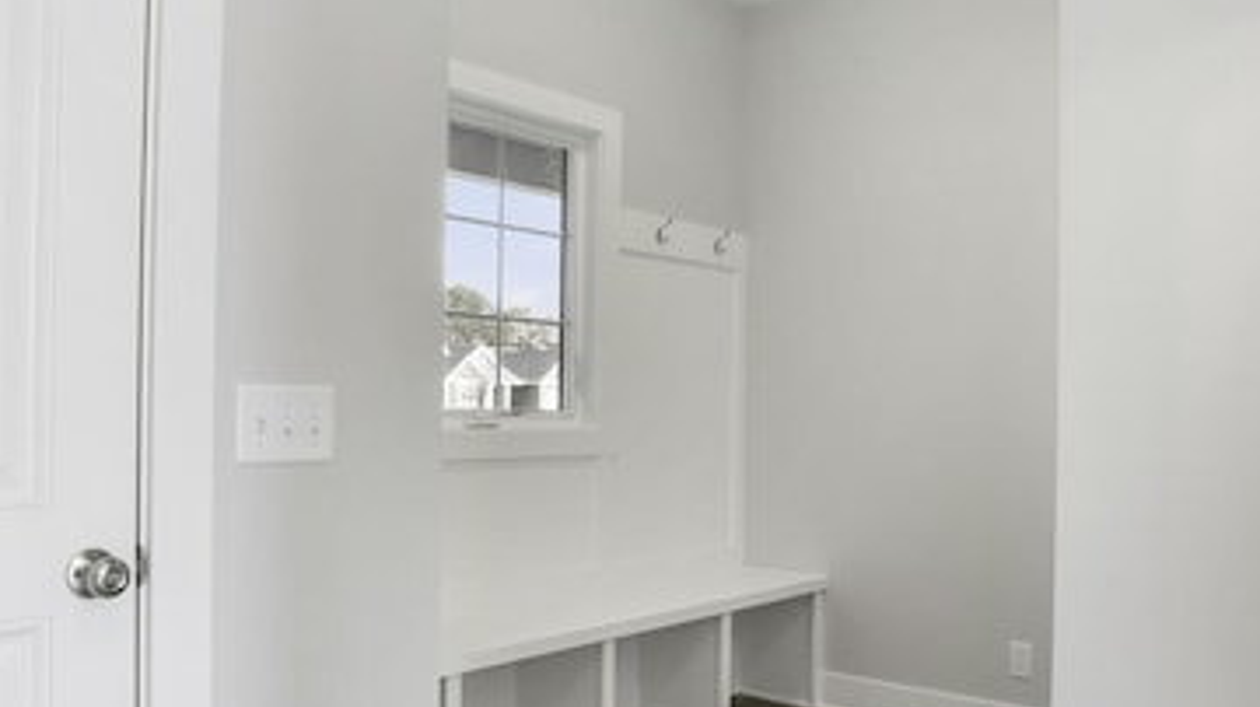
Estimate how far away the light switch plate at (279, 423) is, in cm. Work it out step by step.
Opposite edges: (234, 423), (335, 423)
True size ≈ 15.3 cm
Size in the image = 335 - 234 = 101 px
Focal length ≈ 1110 px
Depth = focal length · true size / size in the image = 1110 · 15.3 / 101 = 168.1 cm
